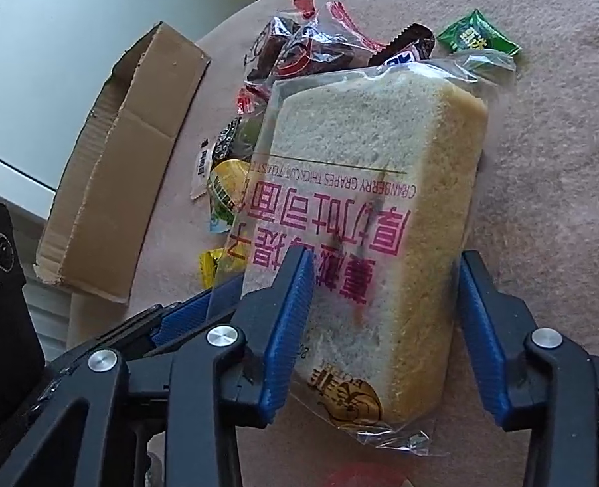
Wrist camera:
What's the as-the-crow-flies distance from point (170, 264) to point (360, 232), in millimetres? 194 mm
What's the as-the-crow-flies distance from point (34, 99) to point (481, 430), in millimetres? 562 mm
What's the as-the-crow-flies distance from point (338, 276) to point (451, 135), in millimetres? 51 mm
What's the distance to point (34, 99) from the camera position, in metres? 0.430 m
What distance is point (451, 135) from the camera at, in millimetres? 102 mm
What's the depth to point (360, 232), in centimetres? 11.3 cm
